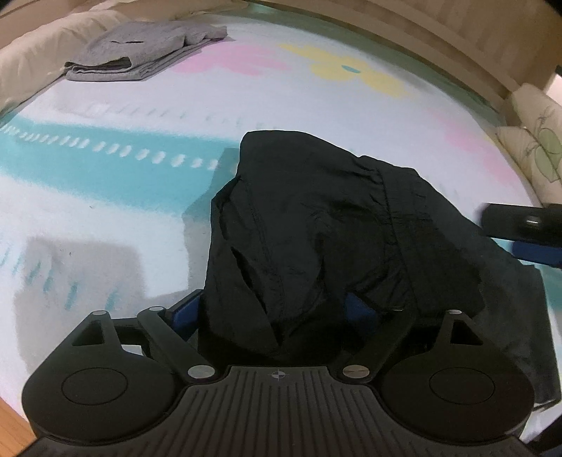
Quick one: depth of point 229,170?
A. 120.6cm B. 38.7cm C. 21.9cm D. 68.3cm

C

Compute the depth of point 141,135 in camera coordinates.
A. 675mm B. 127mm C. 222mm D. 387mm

C

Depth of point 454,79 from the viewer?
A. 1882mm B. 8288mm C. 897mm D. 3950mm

C

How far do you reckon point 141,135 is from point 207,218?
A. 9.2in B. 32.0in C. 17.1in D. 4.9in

D

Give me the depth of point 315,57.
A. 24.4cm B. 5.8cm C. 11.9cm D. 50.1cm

D

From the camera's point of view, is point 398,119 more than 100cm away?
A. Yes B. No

B

